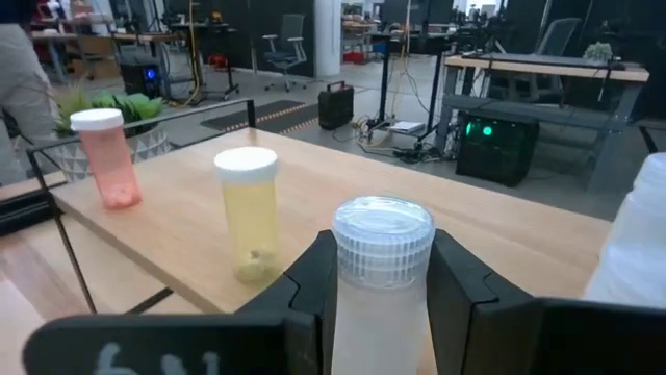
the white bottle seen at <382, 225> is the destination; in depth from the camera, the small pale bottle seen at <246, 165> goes closer
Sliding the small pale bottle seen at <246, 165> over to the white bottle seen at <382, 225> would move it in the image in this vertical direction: down.
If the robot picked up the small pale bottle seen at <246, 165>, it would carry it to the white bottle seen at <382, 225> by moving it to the right in the frame.
